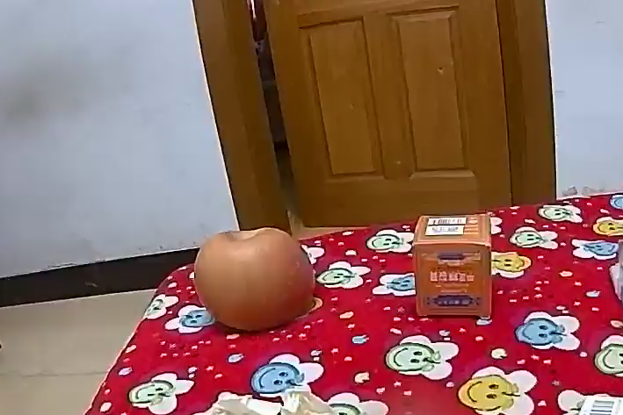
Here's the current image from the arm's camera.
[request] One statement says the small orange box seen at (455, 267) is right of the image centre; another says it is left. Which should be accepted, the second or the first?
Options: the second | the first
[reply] the first
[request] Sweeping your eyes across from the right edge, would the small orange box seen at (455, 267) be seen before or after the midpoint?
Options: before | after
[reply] before
